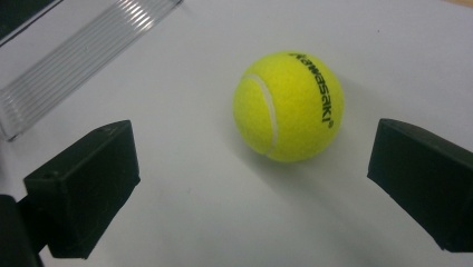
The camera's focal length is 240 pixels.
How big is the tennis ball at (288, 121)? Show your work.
True size ≈ 6.2 cm
Edge pixels: (288, 51), (288, 161)
Size in pixels = 161 − 51 = 110 px
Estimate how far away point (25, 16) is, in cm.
38.0
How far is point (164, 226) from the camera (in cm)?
17.3
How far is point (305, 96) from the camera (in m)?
0.121
